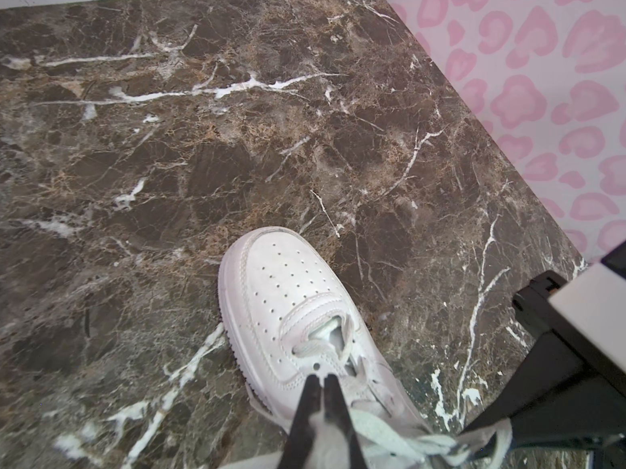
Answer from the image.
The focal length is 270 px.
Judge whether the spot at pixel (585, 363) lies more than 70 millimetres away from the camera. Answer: yes
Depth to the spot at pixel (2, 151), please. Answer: 189 millimetres
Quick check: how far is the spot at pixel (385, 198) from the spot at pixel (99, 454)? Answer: 315 millimetres
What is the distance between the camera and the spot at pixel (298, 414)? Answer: 74 millimetres
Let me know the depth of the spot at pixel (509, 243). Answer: 412 millimetres
